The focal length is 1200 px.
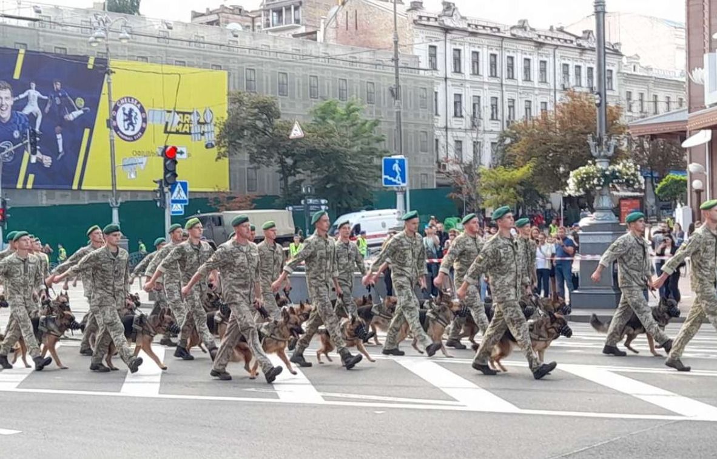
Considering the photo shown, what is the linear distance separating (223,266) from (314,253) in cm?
198

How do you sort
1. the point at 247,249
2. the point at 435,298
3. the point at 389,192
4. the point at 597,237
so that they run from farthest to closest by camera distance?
the point at 389,192 → the point at 597,237 → the point at 435,298 → the point at 247,249

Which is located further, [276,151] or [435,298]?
[276,151]

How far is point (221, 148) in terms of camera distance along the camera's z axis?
204ft

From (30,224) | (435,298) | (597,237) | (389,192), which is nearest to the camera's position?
(435,298)

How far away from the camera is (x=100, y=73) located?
6022cm

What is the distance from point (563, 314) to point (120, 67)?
157ft

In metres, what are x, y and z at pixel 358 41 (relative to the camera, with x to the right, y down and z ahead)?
(0.02, -12.04, 76.81)

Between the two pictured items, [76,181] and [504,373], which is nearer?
[504,373]

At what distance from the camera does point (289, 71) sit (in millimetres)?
68000

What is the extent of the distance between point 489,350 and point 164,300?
660cm

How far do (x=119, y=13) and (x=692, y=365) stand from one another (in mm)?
59175

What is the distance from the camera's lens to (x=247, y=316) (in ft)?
43.4

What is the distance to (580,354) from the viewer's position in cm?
1559

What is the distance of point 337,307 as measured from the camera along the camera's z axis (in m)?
15.4

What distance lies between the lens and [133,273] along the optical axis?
57.4 ft

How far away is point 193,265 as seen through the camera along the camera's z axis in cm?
1609

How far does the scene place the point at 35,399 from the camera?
12.5 m

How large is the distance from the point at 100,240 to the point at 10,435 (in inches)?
268

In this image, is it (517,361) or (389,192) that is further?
(389,192)

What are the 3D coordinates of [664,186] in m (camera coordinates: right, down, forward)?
(14.38, -2.04, 56.31)

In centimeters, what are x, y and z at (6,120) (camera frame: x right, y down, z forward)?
(-1654, -511, 5628)

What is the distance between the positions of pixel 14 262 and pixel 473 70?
209 ft
